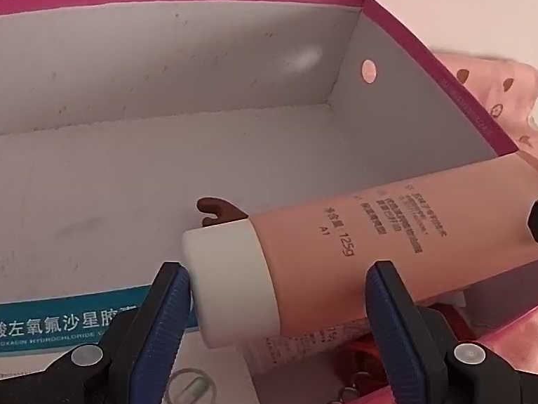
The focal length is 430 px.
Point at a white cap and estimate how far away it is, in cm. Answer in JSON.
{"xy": [233, 289], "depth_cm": 11.6}
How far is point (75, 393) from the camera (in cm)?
6.2
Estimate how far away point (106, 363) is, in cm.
7.1
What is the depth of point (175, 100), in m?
0.307
